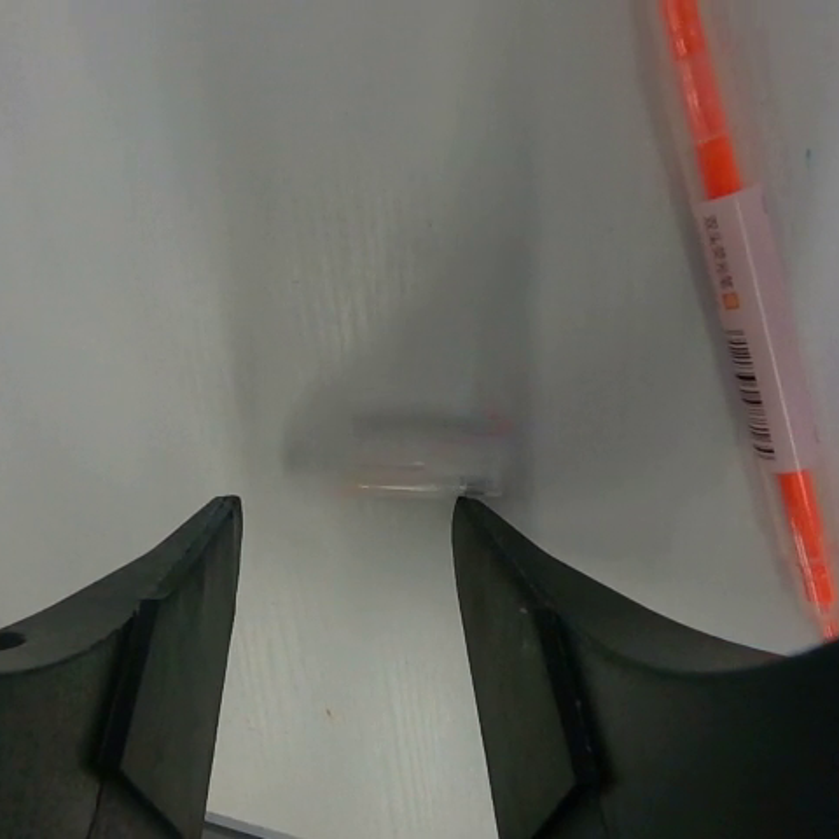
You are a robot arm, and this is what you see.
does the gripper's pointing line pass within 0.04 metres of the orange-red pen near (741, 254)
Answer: no
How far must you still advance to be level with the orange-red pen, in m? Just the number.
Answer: 0.009
